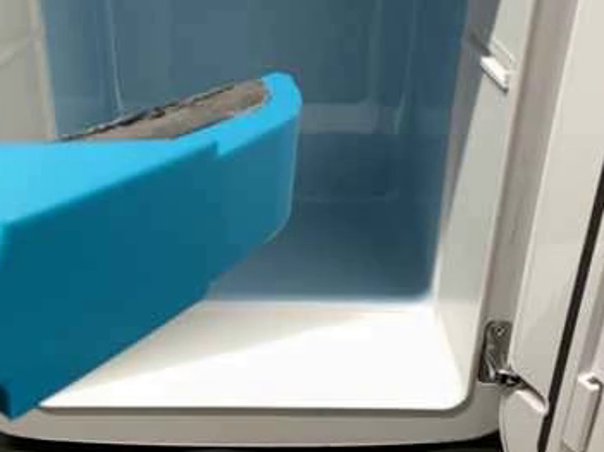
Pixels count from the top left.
distance camera pixel [104, 385]
A: 20.0 centimetres
B: 37.1 centimetres
B
Pixel [353, 21] and pixel [55, 124]: which one is nearer to the camera?
A: pixel [353, 21]
B: pixel [55, 124]
B
Report the depth value at pixel [597, 375].
A: 29.0 centimetres
B: 14.6 centimetres
A
When you look at this photo, can you tell me which of the two, pixel [145, 18] or pixel [370, 176], is positioned farther away from the camera that took it?
A: pixel [145, 18]
B: pixel [370, 176]
B
distance from camera to pixel [599, 59]?
A: 12.2 centimetres
B: 25.2 centimetres
C: 52.0 centimetres
D: 5.9 centimetres
B
If you measured straight from pixel [104, 385] to pixel [599, 59] with a ruler, what would you get?
A: 46.5 centimetres
B: 26.6 centimetres
C: 81.1 centimetres
B
